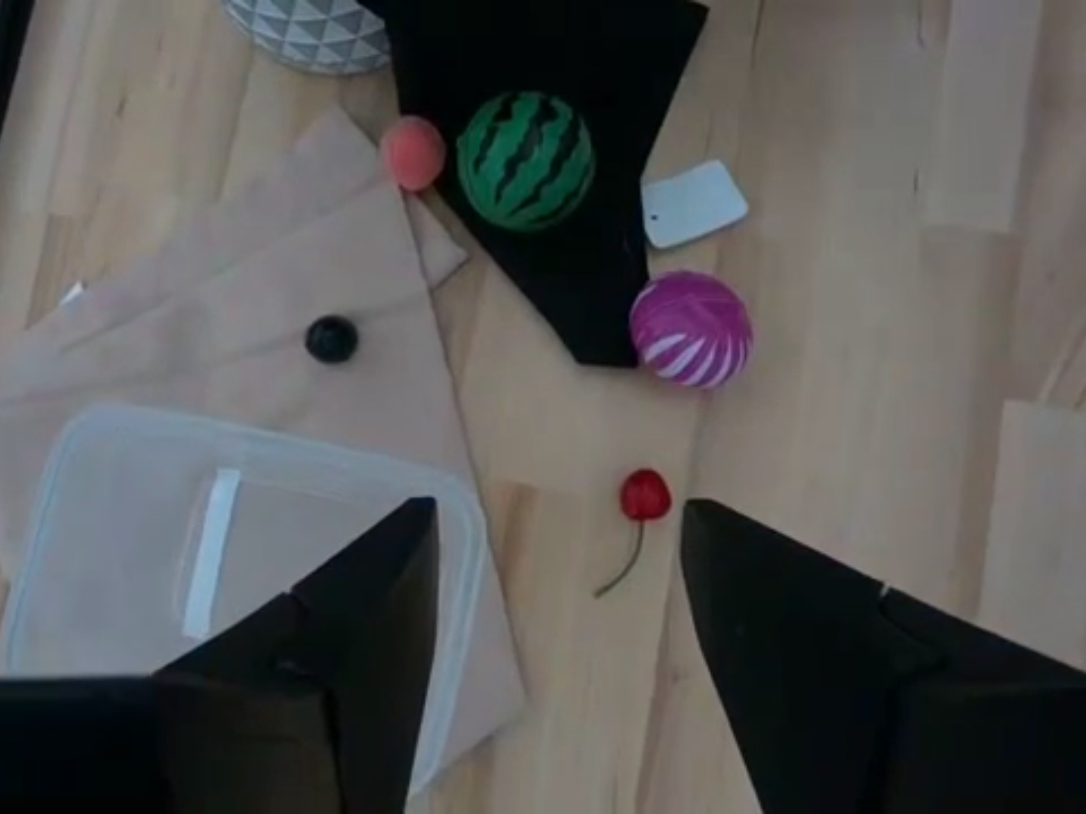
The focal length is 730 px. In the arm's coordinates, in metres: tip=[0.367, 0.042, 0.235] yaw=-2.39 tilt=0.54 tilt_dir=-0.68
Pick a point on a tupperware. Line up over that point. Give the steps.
Tupperware: pixel (231, 568)
Spot straight below the gripper: (564, 550)
Gap right in the image ≈ -0.160 m
Gap up in the image ≈ -0.009 m
Image right, in the arm's axes = (cos(yaw), sin(yaw)) = (cos(-2.39), sin(-2.39)) = (-0.731, -0.683)
Image up, in the arm's axes = (-sin(yaw), cos(yaw)) = (0.683, -0.731)
Move = gap right × image right + gap up × image up = -0.160 × (-0.731, -0.683) + (-0.009) × (0.683, -0.731) = (0.111, 0.116) m
Goal = tip + move = (0.367, 0.042) + (0.111, 0.116) = (0.478, 0.158) m
Distance to move = √(0.111² + 0.116²) = 0.161 m
Lined up before moving (within 0.02 m)? 0.161 ≥ 0.02, so no
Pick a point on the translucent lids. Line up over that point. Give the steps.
Translucent lids: pixel (324, 532)
Spot straight below the gripper: (564, 550)
Gap right in the image ≈ -0.115 m
Gap up in the image ≈ 0.009 m
Image right, in the arm's axes = (cos(yaw), sin(yaw)) = (cos(-2.39), sin(-2.39)) = (-0.731, -0.683)
Image up, in the arm's axes = (-sin(yaw), cos(yaw)) = (0.683, -0.731)
Move = gap right × image right + gap up × image up = -0.115 × (-0.731, -0.683) + 0.009 × (0.683, -0.731) = (0.090, 0.072) m
Goal = tip + move = (0.367, 0.042) + (0.090, 0.072) = (0.457, 0.114) m
Distance to move = √(0.090² + 0.072²) = 0.115 m
Lined up before moving (within 0.02 m)? 0.115 ≥ 0.02, so no
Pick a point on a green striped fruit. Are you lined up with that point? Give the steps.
Green striped fruit: pixel (526, 159)
Spot straight below the gripper: (564, 550)
Gap right in the image ≈ -0.013 m
Gap up in the image ≈ 0.163 m
Image right, in the arm's axes = (cos(yaw), sin(yaw)) = (cos(-2.39), sin(-2.39)) = (-0.731, -0.683)
Image up, in the arm's axes = (-sin(yaw), cos(yaw)) = (0.683, -0.731)
Move = gap right × image right + gap up × image up = -0.013 × (-0.731, -0.683) + 0.163 × (0.683, -0.731) = (0.121, -0.110) m
Goal = tip + move = (0.367, 0.042) + (0.121, -0.110) = (0.488, -0.068) m
Distance to move = √(0.121² + (-0.110)²) = 0.164 m
Lined up (within 0.02 m)? 0.164 ≥ 0.02, so no
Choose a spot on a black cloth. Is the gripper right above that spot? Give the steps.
Black cloth: pixel (550, 57)
Spot straight below the gripper: (564, 550)
Gap right in the image ≈ -0.003 m
Gap up in the image ≈ 0.245 m
Image right, in the arm's axes = (cos(yaw), sin(yaw)) = (cos(-2.39), sin(-2.39)) = (-0.731, -0.683)
Image up, in the arm's axes = (-sin(yaw), cos(yaw)) = (0.683, -0.731)
Move = gap right × image right + gap up × image up = -0.003 × (-0.731, -0.683) + 0.245 × (0.683, -0.731) = (0.170, -0.177) m
Goal = tip + move = (0.367, 0.042) + (0.170, -0.177) = (0.537, -0.135) m
Distance to move = √(0.170² + (-0.177)²) = 0.245 m
Lined up (within 0.02 m)? 0.245 ≥ 0.02, so no
